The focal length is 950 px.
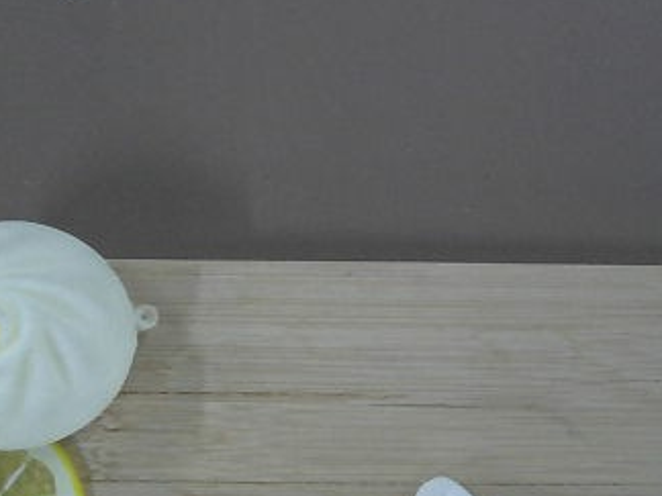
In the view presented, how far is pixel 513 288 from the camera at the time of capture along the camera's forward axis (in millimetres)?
276

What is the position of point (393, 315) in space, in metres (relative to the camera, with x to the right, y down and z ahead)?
(0.018, 0.020, 0.277)

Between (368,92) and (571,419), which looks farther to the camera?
(368,92)

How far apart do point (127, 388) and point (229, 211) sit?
0.06 meters

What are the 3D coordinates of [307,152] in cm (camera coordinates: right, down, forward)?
(-0.7, -2.9, 29.5)

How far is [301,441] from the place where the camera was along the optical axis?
0.899 ft

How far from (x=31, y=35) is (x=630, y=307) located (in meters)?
0.20

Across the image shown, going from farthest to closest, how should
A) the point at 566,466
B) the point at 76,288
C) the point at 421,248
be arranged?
the point at 421,248 > the point at 566,466 > the point at 76,288

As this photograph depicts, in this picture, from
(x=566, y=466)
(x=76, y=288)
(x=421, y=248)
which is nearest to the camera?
(x=76, y=288)

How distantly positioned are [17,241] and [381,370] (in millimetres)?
104

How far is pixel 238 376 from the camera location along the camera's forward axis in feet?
0.91

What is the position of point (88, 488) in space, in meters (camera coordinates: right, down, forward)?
(-0.069, 0.069, 0.274)

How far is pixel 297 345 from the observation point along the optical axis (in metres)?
0.28

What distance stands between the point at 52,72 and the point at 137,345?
0.292 feet

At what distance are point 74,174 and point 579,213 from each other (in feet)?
0.51

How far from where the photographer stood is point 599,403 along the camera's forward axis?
27.2 centimetres

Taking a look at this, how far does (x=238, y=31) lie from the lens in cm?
29.9

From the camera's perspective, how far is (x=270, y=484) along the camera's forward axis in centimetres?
27.3

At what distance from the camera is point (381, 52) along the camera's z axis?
297mm

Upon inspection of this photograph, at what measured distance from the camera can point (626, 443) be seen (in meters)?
0.27

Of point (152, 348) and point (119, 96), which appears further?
point (119, 96)

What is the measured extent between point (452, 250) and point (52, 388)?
4.80 inches

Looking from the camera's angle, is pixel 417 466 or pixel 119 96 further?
pixel 119 96
